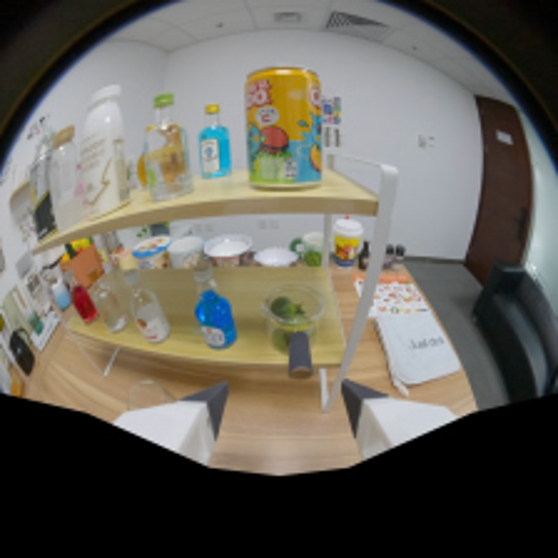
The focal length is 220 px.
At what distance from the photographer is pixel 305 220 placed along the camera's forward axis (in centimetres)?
201.0

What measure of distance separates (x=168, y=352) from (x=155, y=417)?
0.603ft

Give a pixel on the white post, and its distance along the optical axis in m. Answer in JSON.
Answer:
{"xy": [367, 285], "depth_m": 0.154}

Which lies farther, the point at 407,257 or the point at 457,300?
the point at 407,257

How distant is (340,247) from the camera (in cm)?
62.2

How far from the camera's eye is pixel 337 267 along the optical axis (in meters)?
0.675

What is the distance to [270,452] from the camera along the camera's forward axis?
25.3 cm

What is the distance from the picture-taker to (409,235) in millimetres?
2010

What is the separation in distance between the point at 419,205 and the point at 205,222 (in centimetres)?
220.8

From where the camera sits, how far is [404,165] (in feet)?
5.242

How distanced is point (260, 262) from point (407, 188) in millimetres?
1906

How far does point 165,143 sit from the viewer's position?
12.1 cm

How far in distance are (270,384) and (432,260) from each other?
258.4 cm

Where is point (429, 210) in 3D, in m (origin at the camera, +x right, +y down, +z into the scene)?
(1.607, -0.749, 1.822)

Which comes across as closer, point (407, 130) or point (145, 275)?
point (145, 275)

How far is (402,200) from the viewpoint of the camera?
71.08 inches

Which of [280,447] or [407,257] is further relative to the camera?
[407,257]

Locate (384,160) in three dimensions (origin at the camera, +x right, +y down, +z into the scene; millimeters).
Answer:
(970, -1103, 1602)
